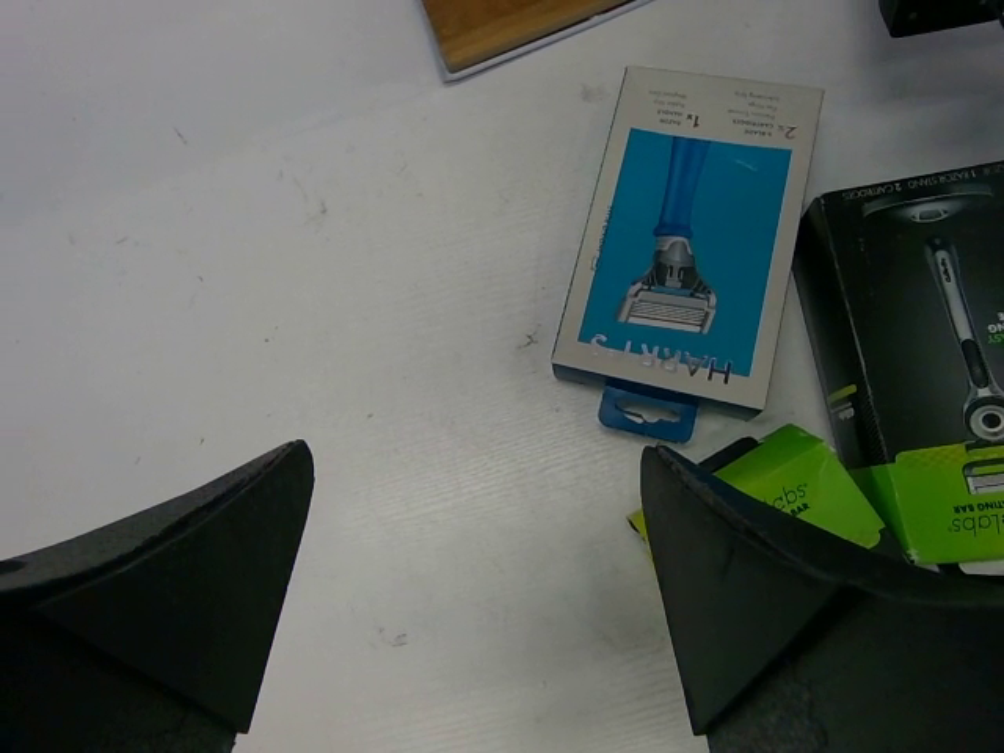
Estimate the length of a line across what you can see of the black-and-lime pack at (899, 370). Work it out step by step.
Real size ≈ 17.4 cm
Edges: (899, 181), (899, 538)
Size in the image = 538 − 181 = 357 px
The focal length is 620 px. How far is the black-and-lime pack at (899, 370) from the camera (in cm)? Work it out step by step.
Depth = focal length × real size ÷ size in the image = 620 × 17.4 ÷ 357 = 30.2 cm
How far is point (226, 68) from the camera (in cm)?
45.1
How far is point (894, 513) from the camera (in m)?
0.276
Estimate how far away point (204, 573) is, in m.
0.095
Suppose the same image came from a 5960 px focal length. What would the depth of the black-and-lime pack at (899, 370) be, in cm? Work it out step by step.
Depth = focal length × real size ÷ size in the image = 5960 × 17.4 ÷ 357 = 290.5 cm
